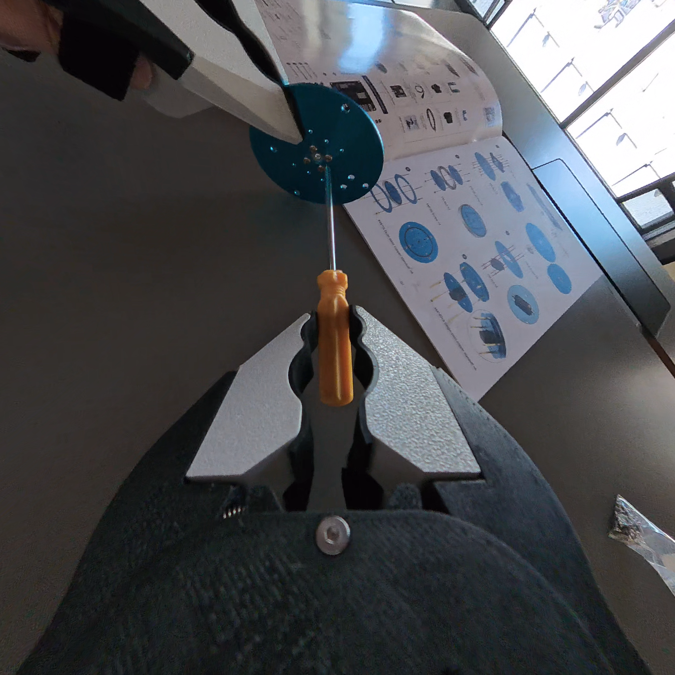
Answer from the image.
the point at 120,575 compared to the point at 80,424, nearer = The point at 120,575.
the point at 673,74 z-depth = 2026 millimeters.
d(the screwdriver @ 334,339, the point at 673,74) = 3596 millimeters.
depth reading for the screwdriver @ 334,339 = 136 millimeters.
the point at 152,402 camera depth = 138 millimeters.
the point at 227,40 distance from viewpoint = 115 millimeters.
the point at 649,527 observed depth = 216 millimeters.
